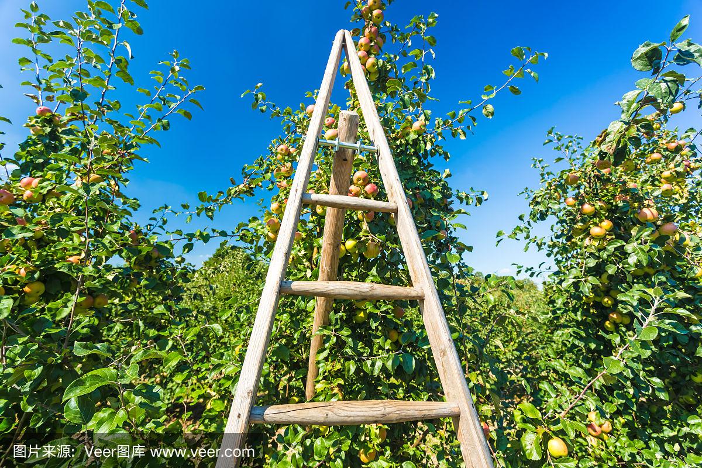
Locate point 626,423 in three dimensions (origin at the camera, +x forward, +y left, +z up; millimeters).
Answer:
(2084, -2258, -1549)

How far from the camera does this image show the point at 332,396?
1.31 meters

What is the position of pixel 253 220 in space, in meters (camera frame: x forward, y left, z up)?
(1.78, 0.68, 0.09)

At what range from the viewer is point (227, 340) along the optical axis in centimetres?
291

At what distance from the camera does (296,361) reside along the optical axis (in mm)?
1753

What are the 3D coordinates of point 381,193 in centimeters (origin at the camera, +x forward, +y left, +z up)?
(181, -21, 29)

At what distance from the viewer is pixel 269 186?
6.71ft

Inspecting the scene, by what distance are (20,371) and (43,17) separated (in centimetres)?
168

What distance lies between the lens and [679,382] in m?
2.12

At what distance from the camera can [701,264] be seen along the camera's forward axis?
2072mm

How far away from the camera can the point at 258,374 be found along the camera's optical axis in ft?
2.58

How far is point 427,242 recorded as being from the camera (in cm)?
152

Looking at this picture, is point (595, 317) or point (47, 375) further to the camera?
point (595, 317)

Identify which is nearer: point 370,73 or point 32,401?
point 32,401

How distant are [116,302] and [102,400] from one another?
0.77 metres

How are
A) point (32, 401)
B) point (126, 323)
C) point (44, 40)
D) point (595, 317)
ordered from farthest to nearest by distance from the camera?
1. point (595, 317)
2. point (126, 323)
3. point (44, 40)
4. point (32, 401)

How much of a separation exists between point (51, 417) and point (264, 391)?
876mm

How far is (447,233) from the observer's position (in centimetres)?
165

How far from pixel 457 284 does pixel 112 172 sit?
2126 mm

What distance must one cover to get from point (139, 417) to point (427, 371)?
4.38 feet

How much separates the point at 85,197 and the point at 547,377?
12.6 ft

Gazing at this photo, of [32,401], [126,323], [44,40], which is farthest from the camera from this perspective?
[126,323]
